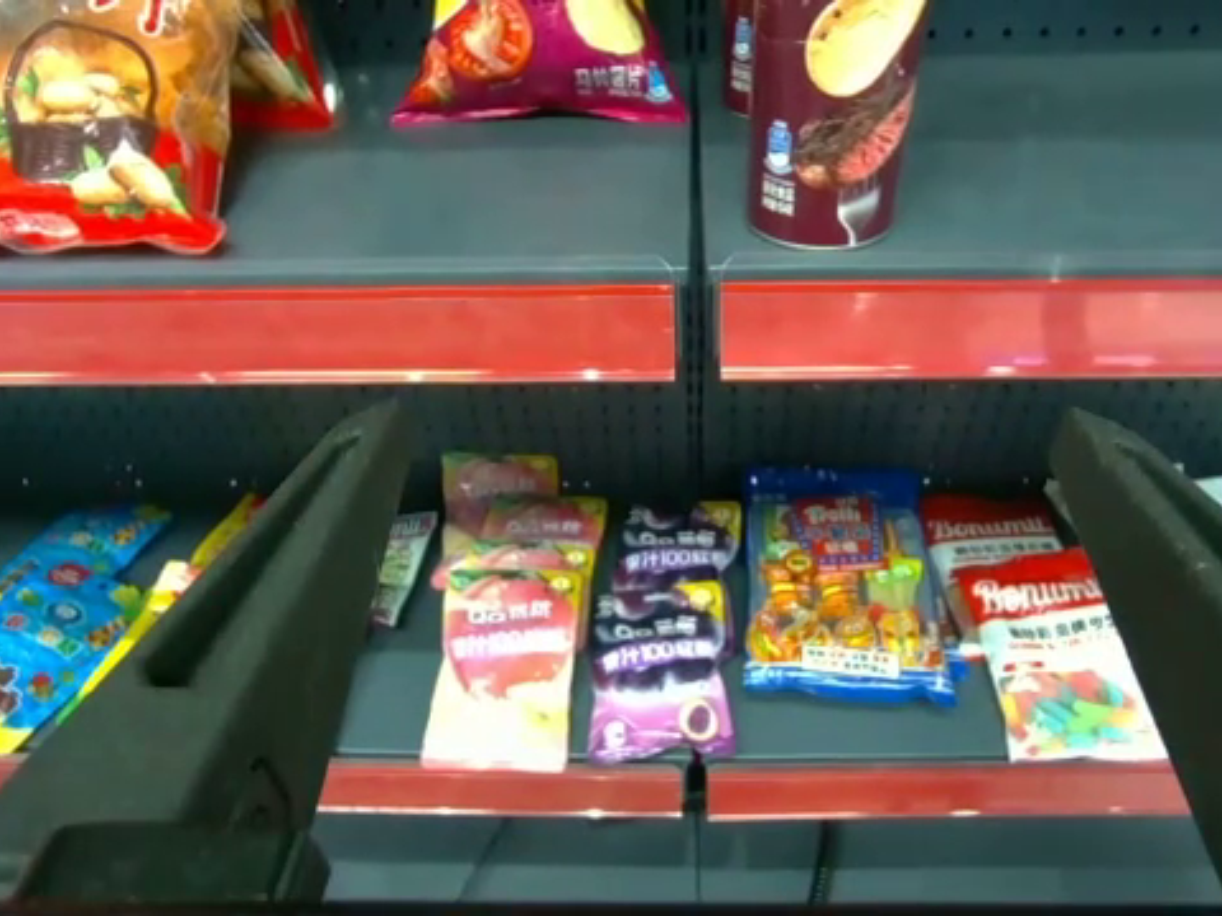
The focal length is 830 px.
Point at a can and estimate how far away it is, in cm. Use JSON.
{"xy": [836, 47], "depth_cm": 29.8}
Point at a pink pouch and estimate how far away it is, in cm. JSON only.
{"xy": [525, 54], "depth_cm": 44.4}
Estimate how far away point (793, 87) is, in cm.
31.5
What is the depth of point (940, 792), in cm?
61.7
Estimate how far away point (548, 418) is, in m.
0.765
